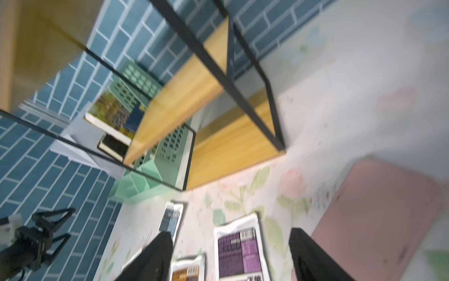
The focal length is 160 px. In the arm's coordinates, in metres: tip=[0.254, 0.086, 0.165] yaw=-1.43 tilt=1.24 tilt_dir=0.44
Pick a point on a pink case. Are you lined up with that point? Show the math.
Pink case: at (376, 221)
Spot straight below the gripper: (317, 258)
Offset right in the picture ≈ 0.072 m
Offset up in the picture ≈ 0.022 m
Picture right, in the arm's axes = (cos(yaw), sin(yaw)) = (cos(-1.43), sin(-1.43)) = (0.140, -0.990)
Picture up, in the arm's axes = (-sin(yaw), cos(yaw)) = (0.990, 0.140)
Move = offset right * picture right + offset up * picture up = 0.072 * (0.140, -0.990) + 0.022 * (0.990, 0.140) = (0.032, -0.068) m
Goal = tip + move = (0.254, 0.086) + (0.032, -0.068) = (0.286, 0.018) m
Distance to move = sqrt(0.032^2 + (-0.068)^2) = 0.075 m
Lined up (within 0.02 m)? 0.075 >= 0.02, so no
